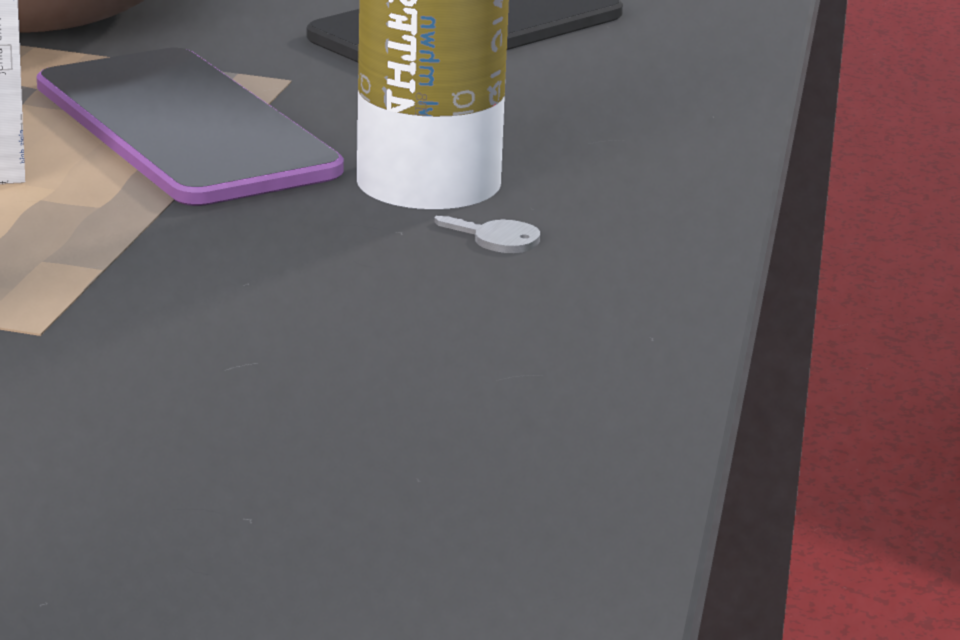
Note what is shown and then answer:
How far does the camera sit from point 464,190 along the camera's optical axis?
1.045 metres

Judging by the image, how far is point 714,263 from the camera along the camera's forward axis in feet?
3.300

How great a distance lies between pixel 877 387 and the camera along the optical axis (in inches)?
109.36

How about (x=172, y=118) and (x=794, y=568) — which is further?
(x=794, y=568)

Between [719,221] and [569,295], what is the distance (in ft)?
0.324

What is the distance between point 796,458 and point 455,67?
82.4cm

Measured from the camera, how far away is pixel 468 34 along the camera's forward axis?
1.016 m

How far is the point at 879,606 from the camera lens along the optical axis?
2372 millimetres

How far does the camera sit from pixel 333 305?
95.9 centimetres

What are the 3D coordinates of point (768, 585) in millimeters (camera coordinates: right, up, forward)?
(205, -189, 1833)

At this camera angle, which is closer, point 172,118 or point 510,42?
point 172,118

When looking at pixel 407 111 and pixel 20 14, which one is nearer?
pixel 407 111

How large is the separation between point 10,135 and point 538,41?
11.69 inches

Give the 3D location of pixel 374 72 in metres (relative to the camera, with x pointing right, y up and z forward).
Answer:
(-0.042, 0.099, 1.030)

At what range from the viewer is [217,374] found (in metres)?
0.904

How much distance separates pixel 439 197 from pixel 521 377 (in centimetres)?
15.3

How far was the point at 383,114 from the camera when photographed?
3.392 ft
